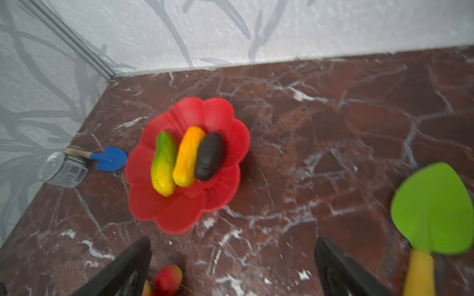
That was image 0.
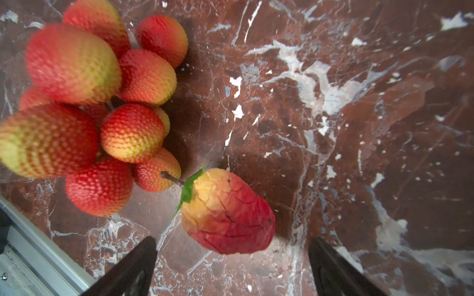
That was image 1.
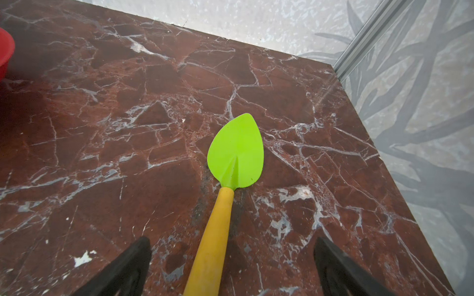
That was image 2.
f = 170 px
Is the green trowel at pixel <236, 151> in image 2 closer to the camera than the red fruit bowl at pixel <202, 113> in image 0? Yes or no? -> Yes.
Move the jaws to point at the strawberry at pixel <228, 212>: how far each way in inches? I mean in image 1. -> Left: 0.0 in, then up: 0.4 in.
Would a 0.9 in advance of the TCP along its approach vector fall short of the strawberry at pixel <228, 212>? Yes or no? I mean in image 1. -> No.
